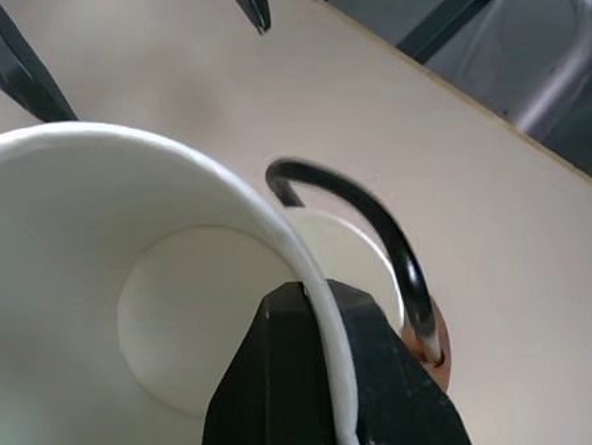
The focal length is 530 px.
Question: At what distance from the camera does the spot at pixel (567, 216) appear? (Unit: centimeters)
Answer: ~25.8 centimeters

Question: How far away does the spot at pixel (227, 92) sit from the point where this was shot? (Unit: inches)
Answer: ~12.7 inches

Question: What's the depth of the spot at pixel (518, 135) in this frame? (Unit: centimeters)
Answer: ~27.6 centimeters

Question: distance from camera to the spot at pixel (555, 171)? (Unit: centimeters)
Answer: ~26.5 centimeters

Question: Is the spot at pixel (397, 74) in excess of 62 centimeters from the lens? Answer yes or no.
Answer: no

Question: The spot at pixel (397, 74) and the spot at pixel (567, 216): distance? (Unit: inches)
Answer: ~4.6 inches

